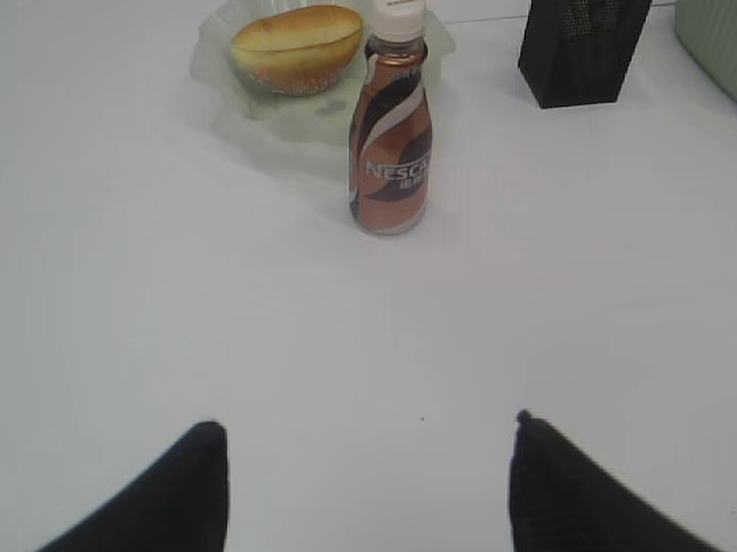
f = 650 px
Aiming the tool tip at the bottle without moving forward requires 0.7 inches right and 0.6 inches up.
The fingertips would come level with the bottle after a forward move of 12.8 inches.
